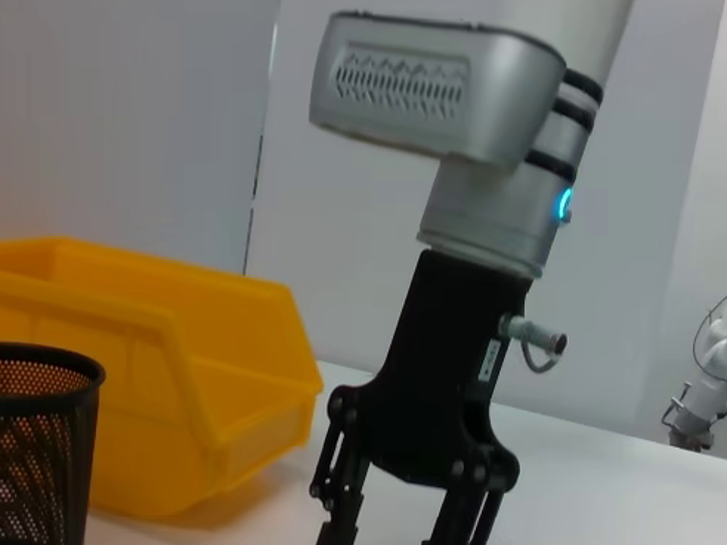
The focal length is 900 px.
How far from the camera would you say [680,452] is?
29.40 inches

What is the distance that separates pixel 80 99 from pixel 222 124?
0.20 metres

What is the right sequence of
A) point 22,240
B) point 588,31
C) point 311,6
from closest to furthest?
point 588,31, point 22,240, point 311,6

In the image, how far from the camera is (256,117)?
2.888 ft

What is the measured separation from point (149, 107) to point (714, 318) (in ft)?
5.68

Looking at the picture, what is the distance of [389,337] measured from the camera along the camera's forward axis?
2.854ft

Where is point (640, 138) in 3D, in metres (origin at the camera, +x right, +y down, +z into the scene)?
(0.240, -0.117, 0.786)

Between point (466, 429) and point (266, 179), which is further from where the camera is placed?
point (266, 179)

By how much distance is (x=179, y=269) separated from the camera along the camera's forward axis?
0.59 meters

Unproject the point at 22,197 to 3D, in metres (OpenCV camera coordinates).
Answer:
(-0.224, -0.050, 0.598)

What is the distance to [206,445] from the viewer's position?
0.45m

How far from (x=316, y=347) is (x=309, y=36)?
0.995ft

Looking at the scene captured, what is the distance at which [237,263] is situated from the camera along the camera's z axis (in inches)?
35.58

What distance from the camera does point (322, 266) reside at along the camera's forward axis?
88.6cm

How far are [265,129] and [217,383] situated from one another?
37.7cm

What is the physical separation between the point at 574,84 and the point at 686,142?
45.4 centimetres

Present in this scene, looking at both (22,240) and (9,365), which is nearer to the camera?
(9,365)

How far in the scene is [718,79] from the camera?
8.002ft

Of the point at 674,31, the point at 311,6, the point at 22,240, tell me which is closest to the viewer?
the point at 22,240

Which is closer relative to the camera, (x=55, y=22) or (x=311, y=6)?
(x=55, y=22)

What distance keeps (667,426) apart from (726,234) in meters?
0.65

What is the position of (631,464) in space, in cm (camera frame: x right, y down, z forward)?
(20.7, 14.9, 69.9)

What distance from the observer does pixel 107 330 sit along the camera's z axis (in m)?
0.46
